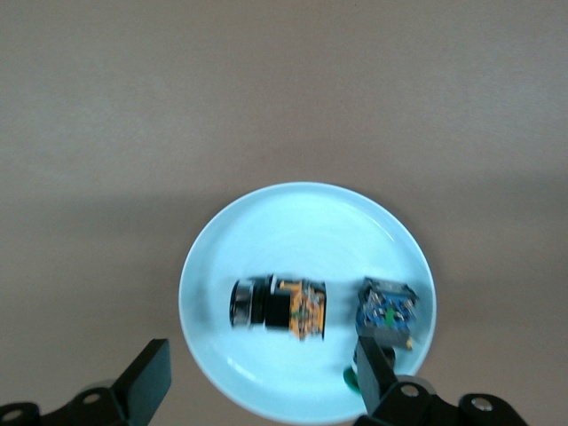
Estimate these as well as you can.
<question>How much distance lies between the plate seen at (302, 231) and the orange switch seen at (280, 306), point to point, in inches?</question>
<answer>2.2 inches</answer>
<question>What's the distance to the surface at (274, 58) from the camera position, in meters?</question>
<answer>0.238 meters</answer>
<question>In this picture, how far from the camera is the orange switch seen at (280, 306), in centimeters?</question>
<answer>23.3 centimeters</answer>
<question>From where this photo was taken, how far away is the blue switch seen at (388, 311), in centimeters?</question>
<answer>23.1 centimeters</answer>
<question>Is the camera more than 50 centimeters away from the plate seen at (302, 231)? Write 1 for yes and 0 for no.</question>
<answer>0</answer>
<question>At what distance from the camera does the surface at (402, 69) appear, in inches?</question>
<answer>9.1 inches</answer>
